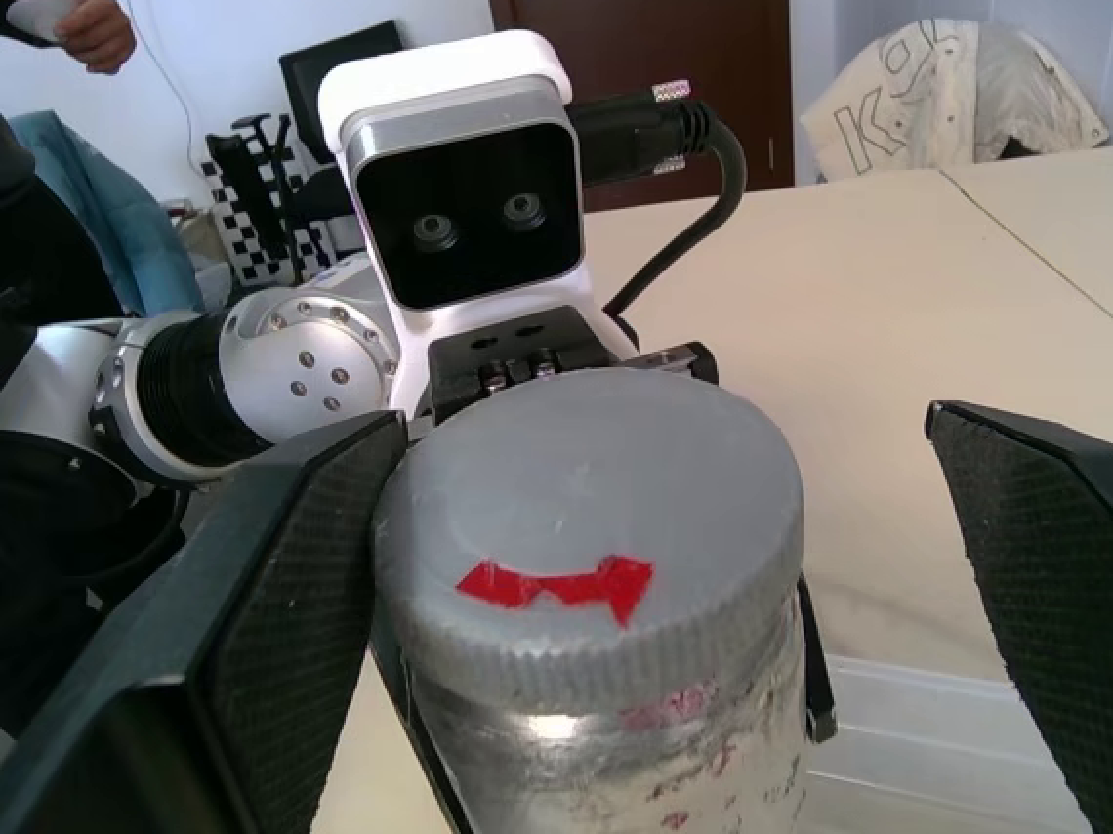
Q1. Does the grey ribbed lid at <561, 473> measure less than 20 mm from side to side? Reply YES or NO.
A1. NO.

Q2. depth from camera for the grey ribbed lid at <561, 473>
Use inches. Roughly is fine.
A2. Approx. 3 in.

